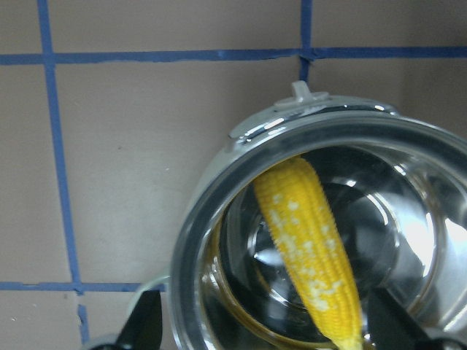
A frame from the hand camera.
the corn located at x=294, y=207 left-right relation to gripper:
right
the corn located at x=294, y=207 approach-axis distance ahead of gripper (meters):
0.093
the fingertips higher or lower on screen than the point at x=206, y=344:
higher
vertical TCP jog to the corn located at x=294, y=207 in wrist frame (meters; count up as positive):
+0.024
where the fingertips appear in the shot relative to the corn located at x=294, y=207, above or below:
below
